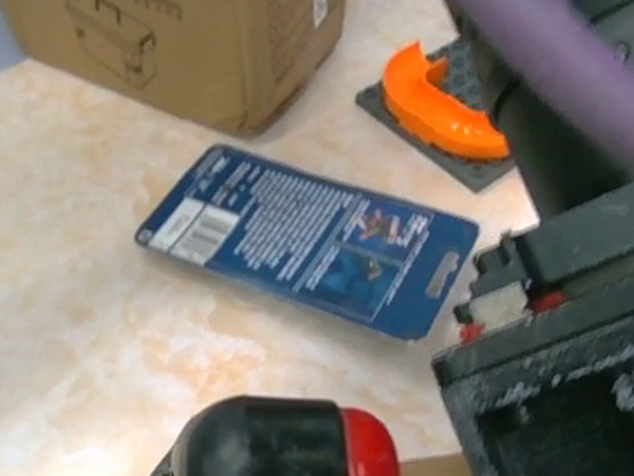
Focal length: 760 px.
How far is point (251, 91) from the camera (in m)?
0.52
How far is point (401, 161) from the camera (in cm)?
55.2
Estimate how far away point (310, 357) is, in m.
0.46
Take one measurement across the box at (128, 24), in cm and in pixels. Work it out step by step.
Physical size ≈ 26.5 cm
Edges: (9, 24), (342, 24)
Size in the image = 342 − 9 = 333 px
